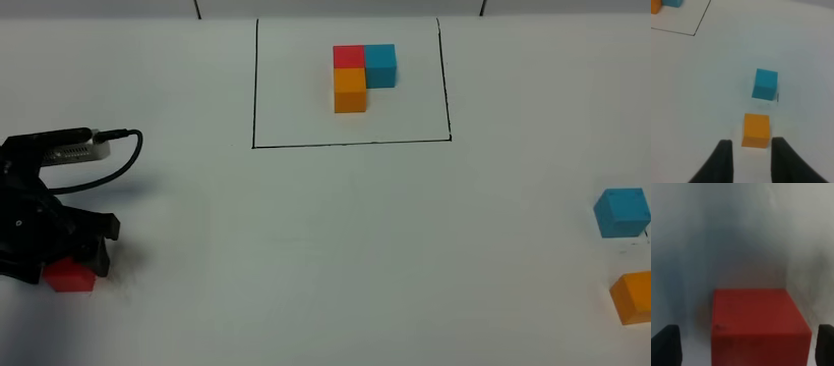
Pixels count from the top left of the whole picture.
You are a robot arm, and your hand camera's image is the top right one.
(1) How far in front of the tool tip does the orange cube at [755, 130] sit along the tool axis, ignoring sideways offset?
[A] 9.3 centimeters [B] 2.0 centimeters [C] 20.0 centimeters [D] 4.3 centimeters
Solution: [C]
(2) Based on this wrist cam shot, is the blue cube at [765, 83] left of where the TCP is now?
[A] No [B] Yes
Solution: [A]
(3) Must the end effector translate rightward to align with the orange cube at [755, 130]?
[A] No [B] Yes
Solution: [B]
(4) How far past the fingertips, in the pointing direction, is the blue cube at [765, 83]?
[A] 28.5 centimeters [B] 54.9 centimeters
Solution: [A]
